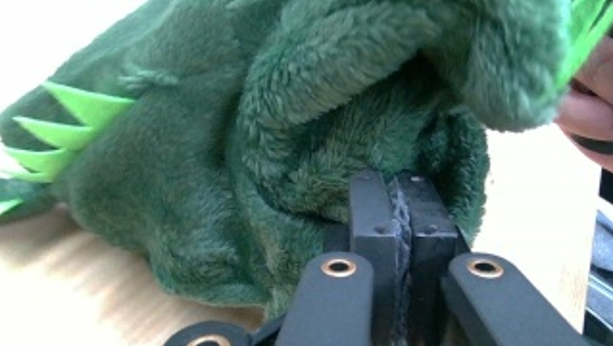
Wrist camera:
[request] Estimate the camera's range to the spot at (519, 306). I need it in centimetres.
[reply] 5.9
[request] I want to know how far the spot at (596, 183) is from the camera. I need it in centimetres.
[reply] 37.8
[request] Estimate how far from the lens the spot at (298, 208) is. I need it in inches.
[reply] 5.4
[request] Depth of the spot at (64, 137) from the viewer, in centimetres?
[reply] 17.0
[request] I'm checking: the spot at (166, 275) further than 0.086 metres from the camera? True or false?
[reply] true
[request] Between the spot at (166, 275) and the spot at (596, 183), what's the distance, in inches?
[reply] 15.6
